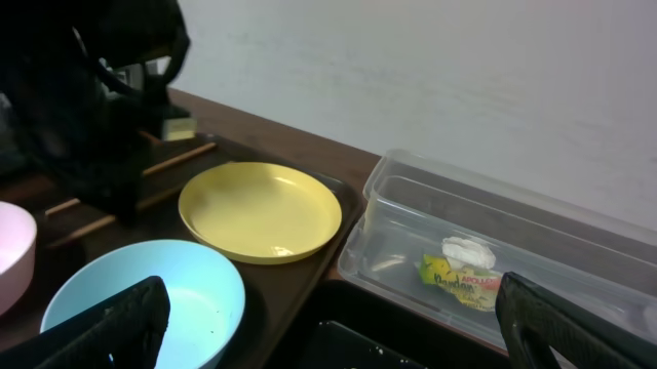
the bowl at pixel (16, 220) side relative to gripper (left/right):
left
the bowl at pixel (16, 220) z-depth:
26.1 centimetres
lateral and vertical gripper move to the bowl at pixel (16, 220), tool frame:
24.5 centimetres left / 6.5 centimetres down
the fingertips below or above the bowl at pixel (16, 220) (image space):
below
